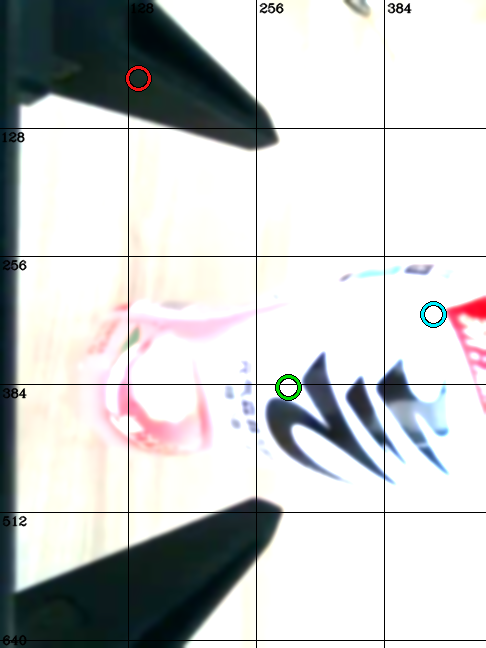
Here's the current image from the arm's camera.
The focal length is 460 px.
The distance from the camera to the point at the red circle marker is 77 millimetres.
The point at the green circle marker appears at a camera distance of 108 millimetres.
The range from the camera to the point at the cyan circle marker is 93 millimetres.
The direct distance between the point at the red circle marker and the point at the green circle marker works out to 71 millimetres.
